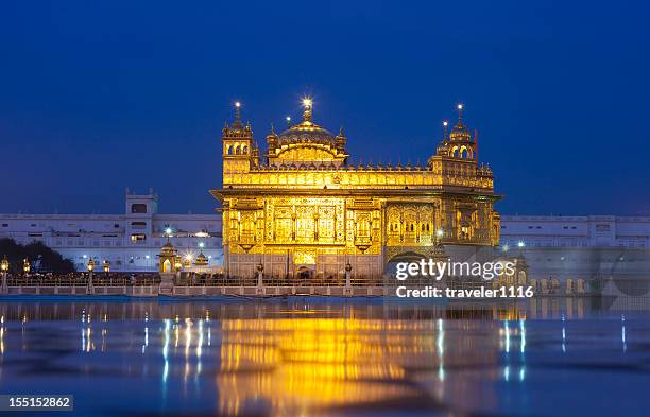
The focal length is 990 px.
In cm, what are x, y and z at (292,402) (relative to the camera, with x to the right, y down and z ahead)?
(-40, 240, 1220)

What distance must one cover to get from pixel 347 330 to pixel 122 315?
33.4ft

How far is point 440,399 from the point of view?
41.1ft

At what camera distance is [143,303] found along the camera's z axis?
136ft

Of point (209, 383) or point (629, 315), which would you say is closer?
point (209, 383)

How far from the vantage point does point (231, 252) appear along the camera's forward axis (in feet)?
179

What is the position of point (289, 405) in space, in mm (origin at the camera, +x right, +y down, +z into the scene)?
(-430, 2387, 11953)

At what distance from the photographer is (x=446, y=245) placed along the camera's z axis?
2158 inches

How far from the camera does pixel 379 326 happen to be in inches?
1015

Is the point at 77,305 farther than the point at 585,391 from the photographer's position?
Yes

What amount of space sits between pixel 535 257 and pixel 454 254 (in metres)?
8.11

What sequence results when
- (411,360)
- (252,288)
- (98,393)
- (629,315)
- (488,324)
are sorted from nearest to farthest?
(98,393)
(411,360)
(488,324)
(629,315)
(252,288)

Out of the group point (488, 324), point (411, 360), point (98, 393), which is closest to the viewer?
point (98, 393)

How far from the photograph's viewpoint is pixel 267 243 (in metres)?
54.6

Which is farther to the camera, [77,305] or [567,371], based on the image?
[77,305]

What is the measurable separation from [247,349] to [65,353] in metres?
3.33

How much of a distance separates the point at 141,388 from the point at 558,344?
9.86 metres

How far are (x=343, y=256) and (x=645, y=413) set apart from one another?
1701 inches

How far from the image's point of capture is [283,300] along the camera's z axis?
4481 cm

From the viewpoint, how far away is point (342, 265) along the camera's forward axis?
5447cm

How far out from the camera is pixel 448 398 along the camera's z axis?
12.6 meters

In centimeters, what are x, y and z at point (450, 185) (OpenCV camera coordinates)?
(707, -131, 5559)

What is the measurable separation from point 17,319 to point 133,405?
1752 cm
